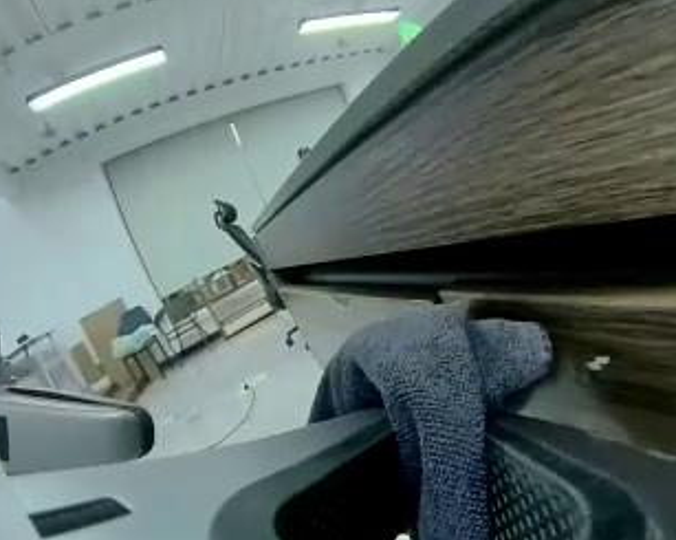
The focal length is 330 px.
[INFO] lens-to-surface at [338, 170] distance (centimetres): 17.3
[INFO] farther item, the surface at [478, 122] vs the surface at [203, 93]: surface at [203, 93]
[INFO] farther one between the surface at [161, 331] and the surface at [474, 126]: surface at [161, 331]
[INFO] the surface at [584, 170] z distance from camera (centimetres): 6.0
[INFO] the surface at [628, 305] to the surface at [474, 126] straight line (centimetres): 6.8
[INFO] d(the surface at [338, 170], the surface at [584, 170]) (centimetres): 12.9
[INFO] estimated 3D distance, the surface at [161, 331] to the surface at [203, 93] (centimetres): 294.0
